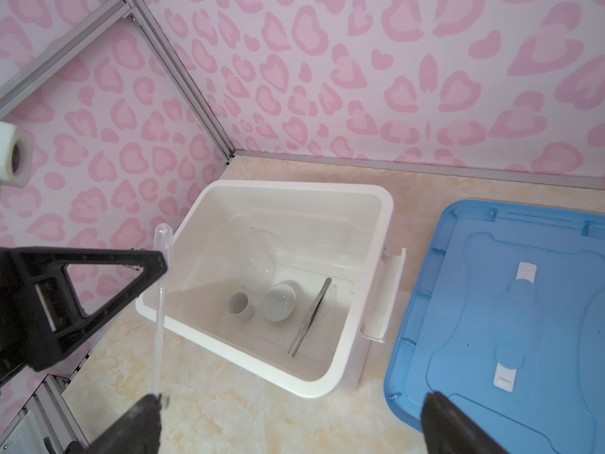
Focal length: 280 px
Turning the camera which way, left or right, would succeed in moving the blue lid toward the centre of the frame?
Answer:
Right
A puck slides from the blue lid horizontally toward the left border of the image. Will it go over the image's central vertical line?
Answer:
Yes
